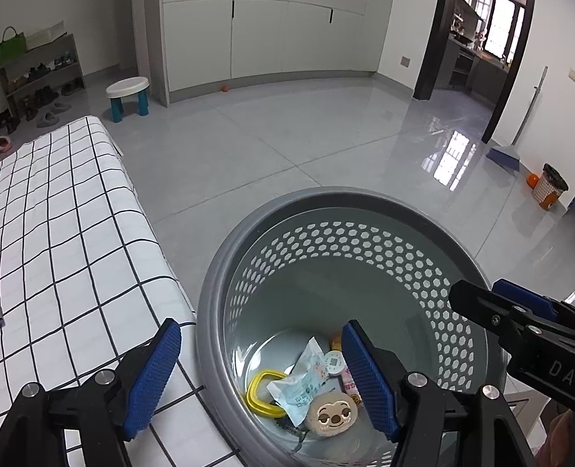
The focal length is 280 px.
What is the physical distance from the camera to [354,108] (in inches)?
64.89

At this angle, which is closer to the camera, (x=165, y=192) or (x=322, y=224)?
(x=322, y=224)

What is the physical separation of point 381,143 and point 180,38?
1.227 meters

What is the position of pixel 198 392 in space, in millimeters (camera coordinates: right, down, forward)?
(-54, 99, 146)

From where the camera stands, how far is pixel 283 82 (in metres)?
1.831

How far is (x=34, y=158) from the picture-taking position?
298 mm

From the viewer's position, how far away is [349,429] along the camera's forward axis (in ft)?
1.021

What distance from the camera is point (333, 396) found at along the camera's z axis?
32.7cm

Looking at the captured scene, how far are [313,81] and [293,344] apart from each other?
6.773 ft

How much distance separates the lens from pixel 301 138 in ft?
4.128

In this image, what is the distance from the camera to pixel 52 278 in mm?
179

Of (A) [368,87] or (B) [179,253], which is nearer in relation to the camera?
(B) [179,253]

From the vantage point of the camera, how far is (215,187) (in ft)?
3.134

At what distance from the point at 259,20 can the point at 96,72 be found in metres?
1.824

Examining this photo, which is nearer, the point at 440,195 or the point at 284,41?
the point at 440,195

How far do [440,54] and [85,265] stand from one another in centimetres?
293.8

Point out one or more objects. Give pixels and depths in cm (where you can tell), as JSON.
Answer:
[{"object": "shoe rack", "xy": [36, 72]}, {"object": "blue-white wrapper", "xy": [300, 385], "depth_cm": 30.6}, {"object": "checked cloth", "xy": [72, 239], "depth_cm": 21.1}, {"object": "small white stool", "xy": [127, 87], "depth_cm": 115.6}, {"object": "grey perforated trash basket", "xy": [216, 266], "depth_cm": 18.2}, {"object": "yellow ring", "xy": [259, 392]}]

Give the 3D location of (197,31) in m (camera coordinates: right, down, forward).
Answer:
(-0.464, -1.138, 1.177)
